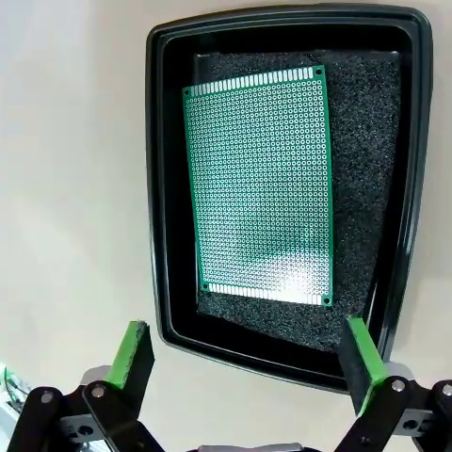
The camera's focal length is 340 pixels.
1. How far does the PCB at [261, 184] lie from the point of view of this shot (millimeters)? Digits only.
172
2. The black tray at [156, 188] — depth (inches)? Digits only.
7.0
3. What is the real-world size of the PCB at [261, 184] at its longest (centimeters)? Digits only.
12.1
